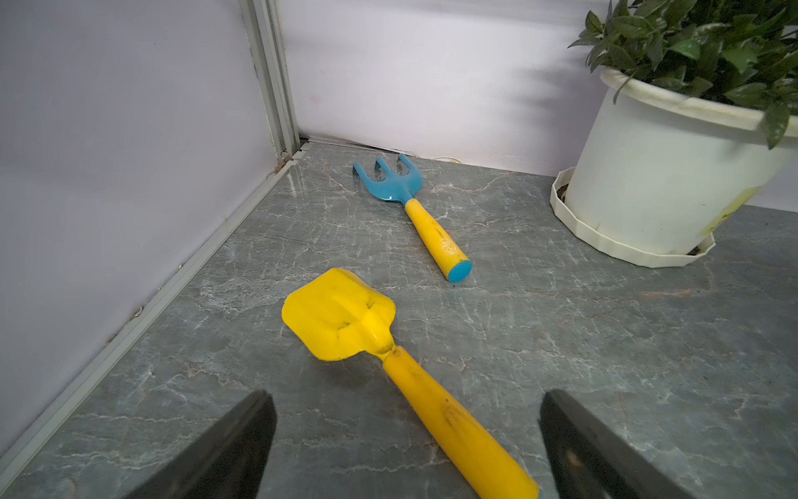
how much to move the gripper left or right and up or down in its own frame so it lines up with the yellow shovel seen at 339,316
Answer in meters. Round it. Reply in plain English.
It's 0.04 metres left and 0.04 metres down.
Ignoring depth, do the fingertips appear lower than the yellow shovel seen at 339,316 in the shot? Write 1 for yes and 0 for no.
1.
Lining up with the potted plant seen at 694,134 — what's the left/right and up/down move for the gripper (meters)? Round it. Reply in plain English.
0.22 metres right and 0.06 metres up.
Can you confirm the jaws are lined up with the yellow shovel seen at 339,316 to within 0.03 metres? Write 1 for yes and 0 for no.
0
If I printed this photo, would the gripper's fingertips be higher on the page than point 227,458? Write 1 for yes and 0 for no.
1.
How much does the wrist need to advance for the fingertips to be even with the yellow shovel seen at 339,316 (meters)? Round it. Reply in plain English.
About 0.09 metres along the axis.
